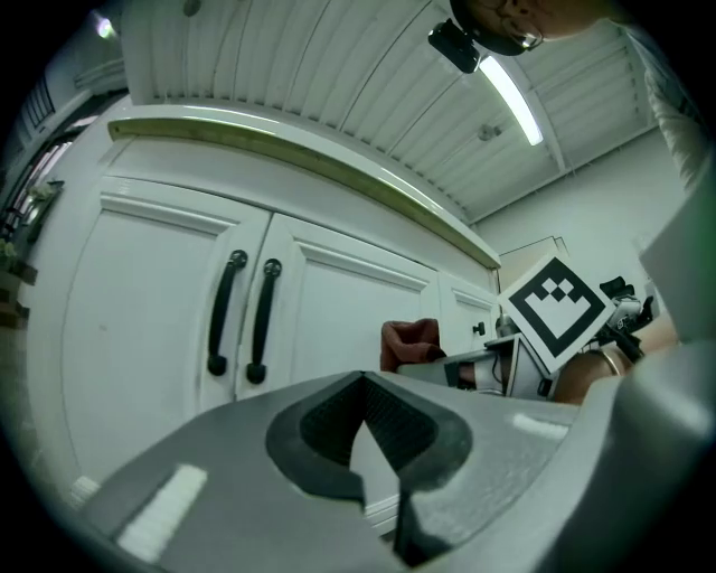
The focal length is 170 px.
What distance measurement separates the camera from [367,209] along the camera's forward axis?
0.852ft

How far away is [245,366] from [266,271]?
3.74 inches

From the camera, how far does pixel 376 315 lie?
8.77 inches

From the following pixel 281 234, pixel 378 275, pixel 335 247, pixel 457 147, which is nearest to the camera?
pixel 281 234

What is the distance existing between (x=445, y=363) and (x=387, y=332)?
6.8cm

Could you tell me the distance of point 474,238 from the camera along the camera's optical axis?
0.382m

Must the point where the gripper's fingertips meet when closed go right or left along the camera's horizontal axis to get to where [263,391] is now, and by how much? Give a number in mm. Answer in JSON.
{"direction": "left", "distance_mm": 99}

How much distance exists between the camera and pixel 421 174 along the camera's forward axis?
2144 mm

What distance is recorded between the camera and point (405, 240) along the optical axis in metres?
0.287

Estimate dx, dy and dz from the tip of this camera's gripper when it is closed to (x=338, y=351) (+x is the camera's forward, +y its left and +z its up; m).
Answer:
(0.075, 0.031, -0.021)

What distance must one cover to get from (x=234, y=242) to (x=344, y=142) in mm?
2271

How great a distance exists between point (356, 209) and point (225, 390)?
10.98 inches

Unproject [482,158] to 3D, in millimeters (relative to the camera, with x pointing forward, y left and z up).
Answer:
(1663, -1701, 1775)

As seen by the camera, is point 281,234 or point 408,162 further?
point 408,162

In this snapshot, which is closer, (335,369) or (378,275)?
(335,369)

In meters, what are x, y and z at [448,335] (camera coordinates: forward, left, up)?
(0.281, -0.163, -0.087)

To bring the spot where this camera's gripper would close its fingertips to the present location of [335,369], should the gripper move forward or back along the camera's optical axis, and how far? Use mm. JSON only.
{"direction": "forward", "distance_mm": 67}

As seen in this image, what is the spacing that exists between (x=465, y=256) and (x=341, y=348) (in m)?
0.400

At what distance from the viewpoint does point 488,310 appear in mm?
397

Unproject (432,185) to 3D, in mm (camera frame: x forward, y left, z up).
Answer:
(2277, -1150, 1600)

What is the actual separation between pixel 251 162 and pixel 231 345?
9.20 inches

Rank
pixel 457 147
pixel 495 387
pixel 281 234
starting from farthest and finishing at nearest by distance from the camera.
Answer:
pixel 457 147
pixel 281 234
pixel 495 387

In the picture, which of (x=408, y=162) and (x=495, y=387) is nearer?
(x=495, y=387)

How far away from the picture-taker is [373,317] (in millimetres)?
219

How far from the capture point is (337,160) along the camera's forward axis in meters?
0.212

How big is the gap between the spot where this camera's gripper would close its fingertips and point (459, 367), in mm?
76

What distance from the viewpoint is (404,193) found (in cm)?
26.6
